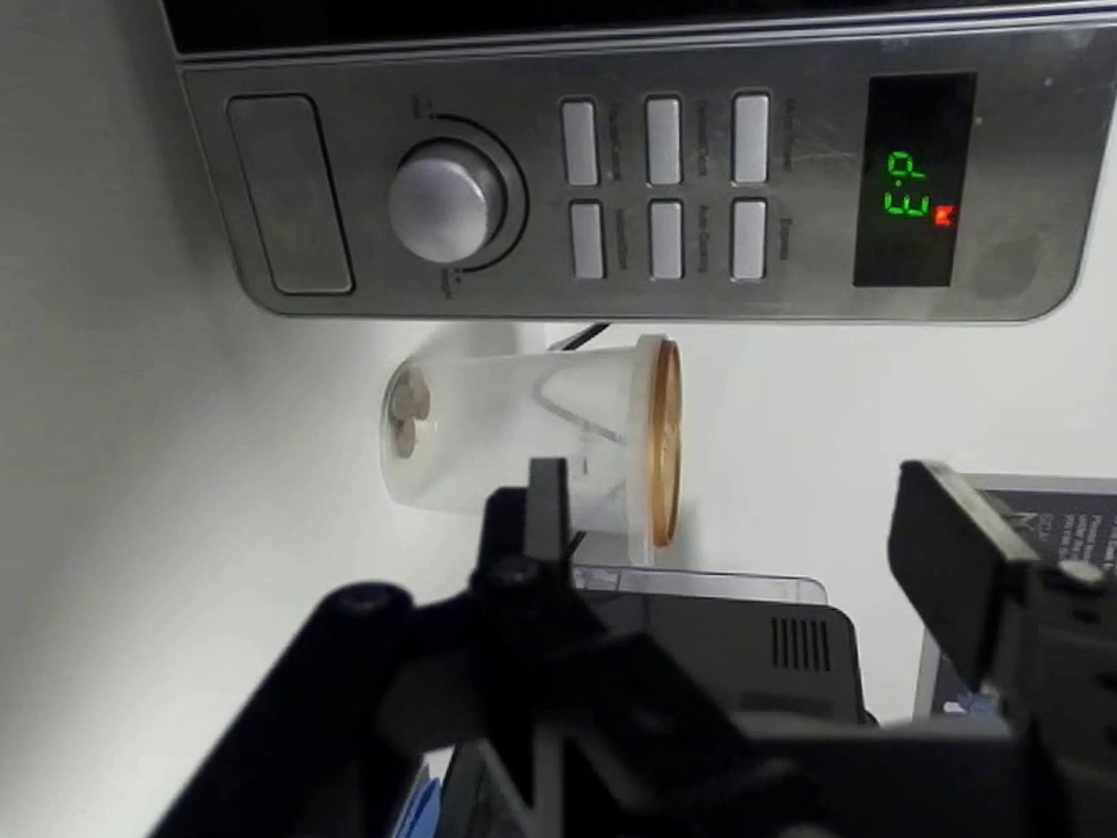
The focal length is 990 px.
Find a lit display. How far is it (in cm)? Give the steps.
Position in the image: (912, 181)
Endpoints: (905, 286), (923, 74)
Size in pixels = √((923 − 905)² + (286 − 74)²) = 213 px
Real size ≈ 5.3 cm
Distance from the camera = focal length × real size ÷ size in pixels = 990 × 5.3 ÷ 213 = 24.6 cm
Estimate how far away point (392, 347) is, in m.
0.469
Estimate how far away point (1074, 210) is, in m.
0.238
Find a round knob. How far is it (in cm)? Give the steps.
Position in the image: (448, 201)
Endpoints: (401, 243), (489, 164)
Size in pixels = √((489 − 401)² + (243 − 164)²) = 118 px
Real size ≈ 3.3 cm
Distance from the camera = focal length × real size ÷ size in pixels = 990 × 3.3 ÷ 118 = 27.7 cm
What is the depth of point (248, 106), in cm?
28.1
